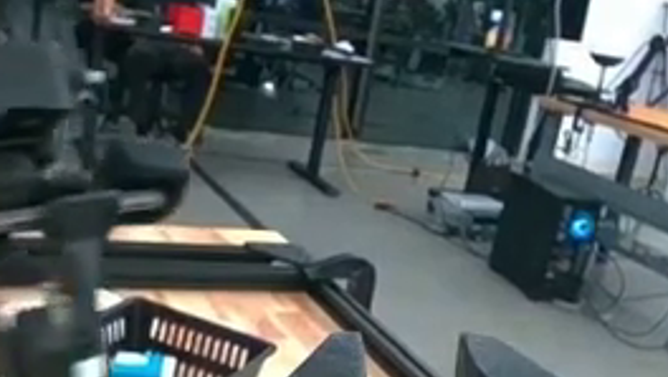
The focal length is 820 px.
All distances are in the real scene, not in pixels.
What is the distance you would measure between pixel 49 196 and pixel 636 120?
328.9cm

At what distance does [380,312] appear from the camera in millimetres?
3032

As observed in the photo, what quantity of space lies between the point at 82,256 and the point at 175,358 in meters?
0.235

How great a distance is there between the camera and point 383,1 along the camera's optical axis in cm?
526.3

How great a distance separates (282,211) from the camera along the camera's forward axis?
403.2 centimetres

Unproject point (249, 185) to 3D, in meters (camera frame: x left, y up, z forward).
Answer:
(0.440, 0.009, 4.328)

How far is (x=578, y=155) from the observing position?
378.0 cm

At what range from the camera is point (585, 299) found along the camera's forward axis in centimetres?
358.1

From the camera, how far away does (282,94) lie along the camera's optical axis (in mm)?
5126

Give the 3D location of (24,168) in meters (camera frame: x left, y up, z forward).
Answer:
(0.123, 0.008, 0.330)

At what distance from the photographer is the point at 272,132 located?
17.098 ft

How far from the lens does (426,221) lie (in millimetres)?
4293

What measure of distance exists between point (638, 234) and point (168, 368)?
3519 mm

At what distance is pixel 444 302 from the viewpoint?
128.30 inches

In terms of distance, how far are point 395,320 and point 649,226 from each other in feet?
3.883

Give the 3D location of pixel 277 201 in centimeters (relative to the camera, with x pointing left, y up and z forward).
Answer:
(28.4, -6.8, 415.8)

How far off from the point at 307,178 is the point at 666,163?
1.951m
